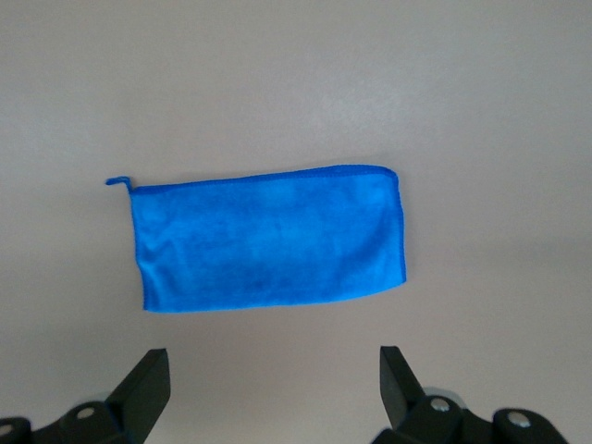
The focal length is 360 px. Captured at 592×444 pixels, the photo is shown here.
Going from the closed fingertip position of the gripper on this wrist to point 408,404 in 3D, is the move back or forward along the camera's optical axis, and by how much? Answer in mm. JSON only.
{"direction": "back", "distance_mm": 51}

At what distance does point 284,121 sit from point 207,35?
110mm

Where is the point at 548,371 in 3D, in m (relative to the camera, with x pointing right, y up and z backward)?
(0.292, -0.172, -0.413)

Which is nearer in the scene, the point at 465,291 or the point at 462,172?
the point at 462,172

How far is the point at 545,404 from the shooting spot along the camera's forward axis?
0.421m

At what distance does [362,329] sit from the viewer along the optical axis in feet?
1.335

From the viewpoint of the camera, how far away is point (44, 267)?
396 mm

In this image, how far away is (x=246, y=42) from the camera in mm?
345

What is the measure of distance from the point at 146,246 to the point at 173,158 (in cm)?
10.0

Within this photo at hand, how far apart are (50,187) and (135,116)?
122 millimetres

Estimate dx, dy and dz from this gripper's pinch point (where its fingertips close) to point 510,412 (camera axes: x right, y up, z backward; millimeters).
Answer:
(70, 7, 65)

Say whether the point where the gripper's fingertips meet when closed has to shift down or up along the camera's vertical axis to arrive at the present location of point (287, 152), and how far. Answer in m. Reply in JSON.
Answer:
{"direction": "up", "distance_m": 0.132}

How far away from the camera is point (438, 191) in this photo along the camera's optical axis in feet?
1.213

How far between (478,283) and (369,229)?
13.8 centimetres

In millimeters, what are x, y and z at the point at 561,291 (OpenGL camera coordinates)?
(291, -76, -393)

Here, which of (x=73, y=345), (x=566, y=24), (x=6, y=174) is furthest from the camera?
(x=73, y=345)

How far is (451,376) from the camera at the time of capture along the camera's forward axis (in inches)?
16.33

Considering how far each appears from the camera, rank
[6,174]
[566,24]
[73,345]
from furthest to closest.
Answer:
[73,345], [6,174], [566,24]

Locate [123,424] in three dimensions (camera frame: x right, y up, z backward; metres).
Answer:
(-0.055, -0.063, -0.111)

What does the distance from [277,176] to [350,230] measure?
0.313 feet

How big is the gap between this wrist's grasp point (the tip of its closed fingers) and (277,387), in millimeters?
295

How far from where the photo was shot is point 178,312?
0.403 metres

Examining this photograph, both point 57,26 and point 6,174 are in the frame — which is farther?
point 6,174

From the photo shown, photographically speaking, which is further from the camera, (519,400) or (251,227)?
(519,400)

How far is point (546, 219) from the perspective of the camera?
37.5 cm

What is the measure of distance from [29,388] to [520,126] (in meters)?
0.624

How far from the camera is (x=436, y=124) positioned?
1.168ft
